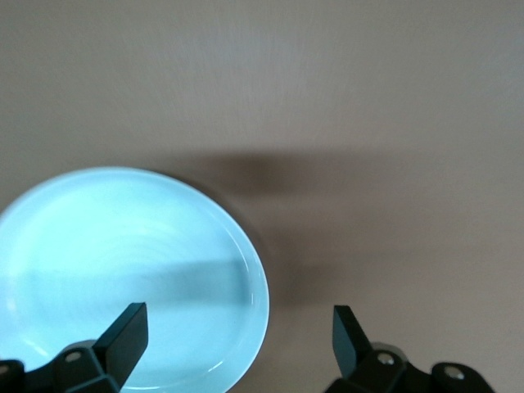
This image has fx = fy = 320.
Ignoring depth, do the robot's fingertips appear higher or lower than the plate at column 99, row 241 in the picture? Lower
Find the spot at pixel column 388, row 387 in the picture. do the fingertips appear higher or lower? Higher
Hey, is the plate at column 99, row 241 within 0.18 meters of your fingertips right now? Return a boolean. True
